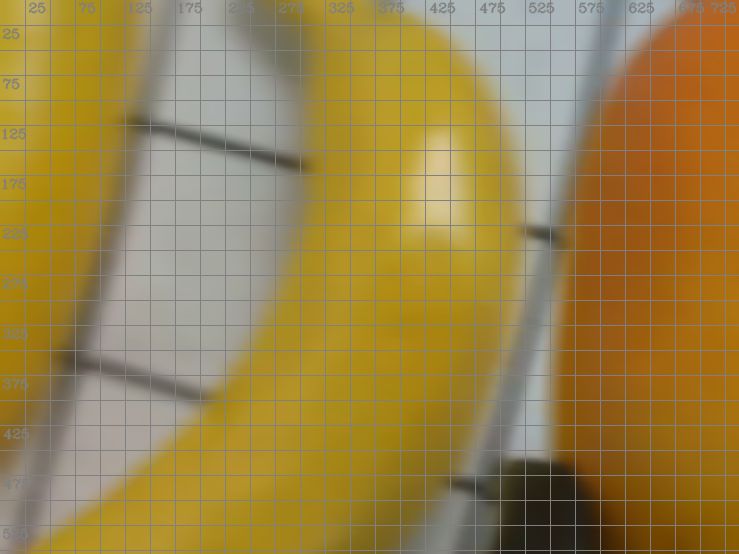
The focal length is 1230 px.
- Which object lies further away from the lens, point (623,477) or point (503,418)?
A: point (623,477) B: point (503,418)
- B
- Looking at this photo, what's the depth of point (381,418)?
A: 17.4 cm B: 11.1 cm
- A
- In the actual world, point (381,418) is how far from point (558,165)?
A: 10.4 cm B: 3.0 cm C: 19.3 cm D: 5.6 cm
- D
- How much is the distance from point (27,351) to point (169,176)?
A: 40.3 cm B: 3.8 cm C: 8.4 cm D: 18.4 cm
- B
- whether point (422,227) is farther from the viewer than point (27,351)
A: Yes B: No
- B
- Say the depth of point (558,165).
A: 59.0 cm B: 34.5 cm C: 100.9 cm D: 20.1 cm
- D
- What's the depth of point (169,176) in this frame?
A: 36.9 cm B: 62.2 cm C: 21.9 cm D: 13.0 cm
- C
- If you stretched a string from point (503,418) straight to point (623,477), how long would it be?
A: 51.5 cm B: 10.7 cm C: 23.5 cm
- B
